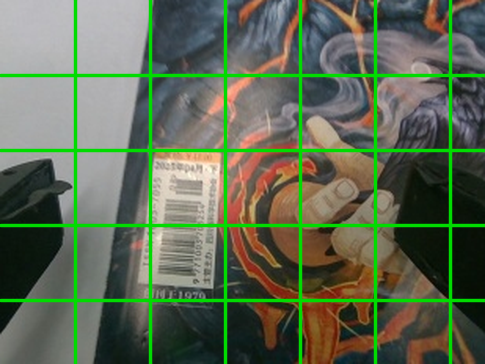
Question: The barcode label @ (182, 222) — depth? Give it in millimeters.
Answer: 95 millimetres

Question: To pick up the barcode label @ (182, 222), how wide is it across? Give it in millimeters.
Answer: 20 millimetres

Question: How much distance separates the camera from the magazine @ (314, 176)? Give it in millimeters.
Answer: 99 millimetres

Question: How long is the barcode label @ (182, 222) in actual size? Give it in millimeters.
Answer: 42 millimetres

